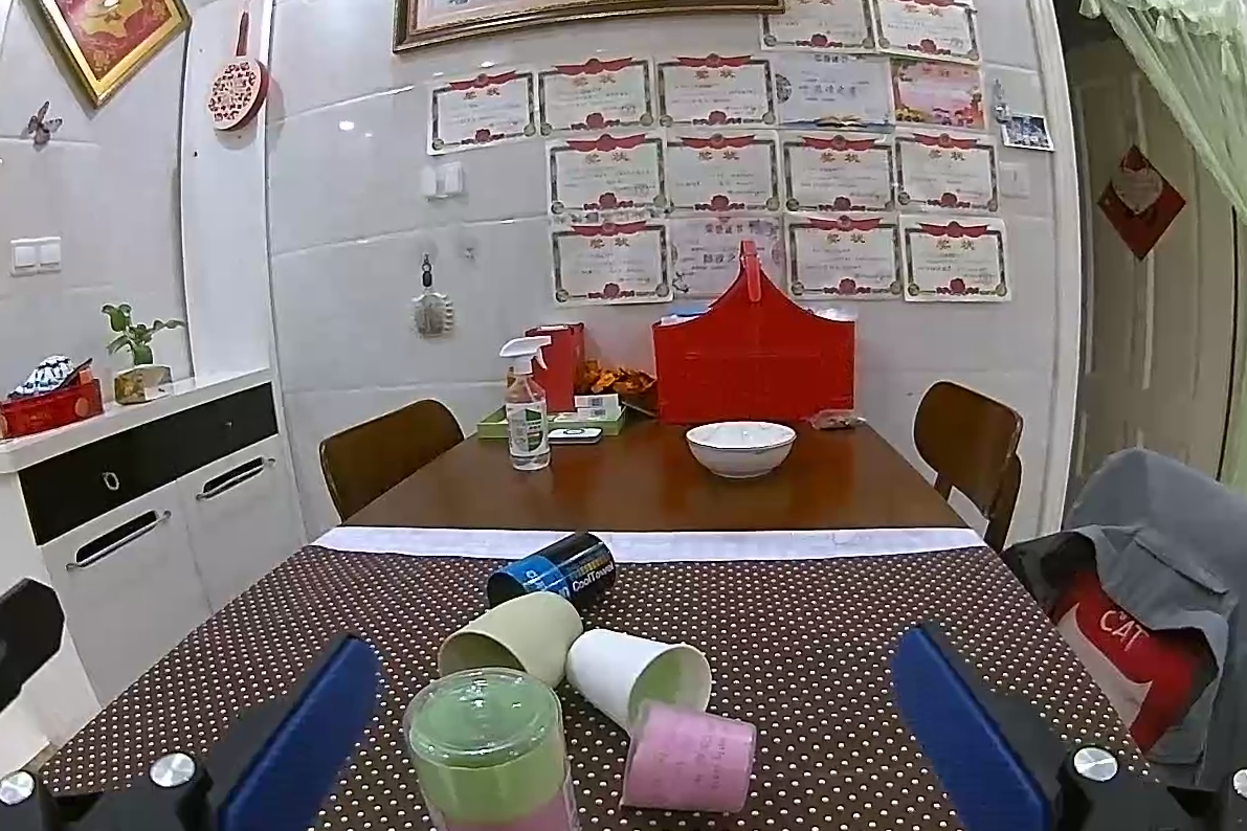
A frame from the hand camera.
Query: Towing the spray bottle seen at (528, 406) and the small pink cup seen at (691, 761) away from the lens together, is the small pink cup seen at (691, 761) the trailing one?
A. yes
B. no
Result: A
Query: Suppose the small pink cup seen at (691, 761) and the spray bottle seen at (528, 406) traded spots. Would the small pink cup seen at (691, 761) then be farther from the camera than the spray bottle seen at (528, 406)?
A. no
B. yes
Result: B
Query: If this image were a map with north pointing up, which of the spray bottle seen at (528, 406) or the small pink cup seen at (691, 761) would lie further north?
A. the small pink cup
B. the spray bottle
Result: B
